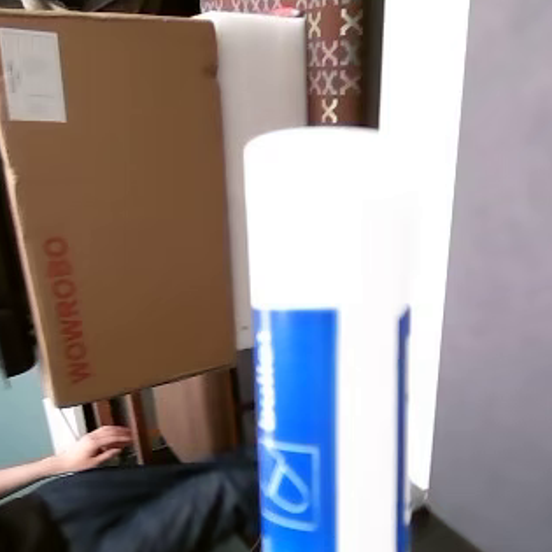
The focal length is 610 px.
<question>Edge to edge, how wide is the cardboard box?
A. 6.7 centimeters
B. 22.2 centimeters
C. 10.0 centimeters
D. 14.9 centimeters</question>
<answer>B</answer>
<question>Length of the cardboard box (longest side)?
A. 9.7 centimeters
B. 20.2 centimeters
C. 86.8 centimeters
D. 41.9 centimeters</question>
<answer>D</answer>
